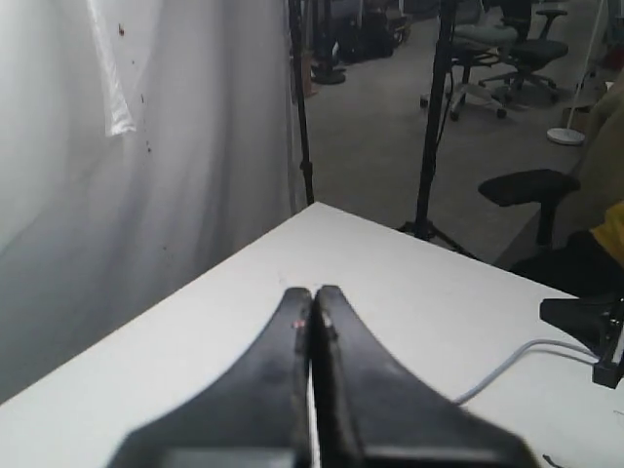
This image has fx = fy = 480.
distance camera the point at (479, 137)
[1] 3396 millimeters
[2] 1530 millimeters
[3] 2280 millimeters
-> 1
What distance is the office chair at (531, 186) from the camera at?
[1] 3944 millimeters
[2] 1105 millimeters
[3] 2087 millimeters
-> 2
In this photo, does the table corner stand tripod poles at (434, 117) lie less than 700 millimeters from the point the shot was taken from?
[1] Yes
[2] No
-> 2
